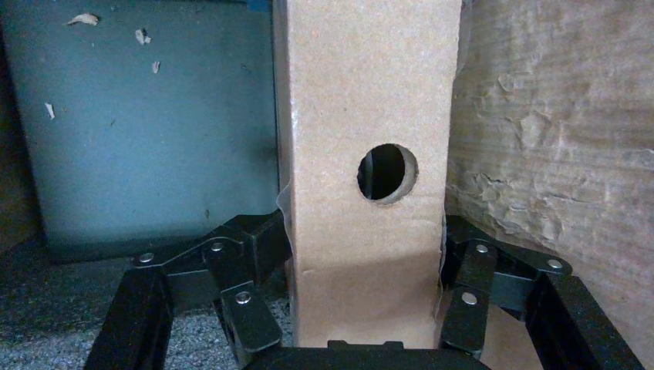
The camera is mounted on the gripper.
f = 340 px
(1) What distance is there between point [130, 213] and point [356, 102]? Answer in mm.
Solution: About 213 mm
(2) How far do you reckon point [388, 68] is from point [178, 44]? Answer in mm.
Solution: About 181 mm
(3) Tell me how far it is between point [247, 121] and point [81, 244]. Answer in mm.
Solution: About 150 mm
(4) Distance from camera: which is greater, point [388, 68] or point [247, 121]?
Solution: Point [247, 121]
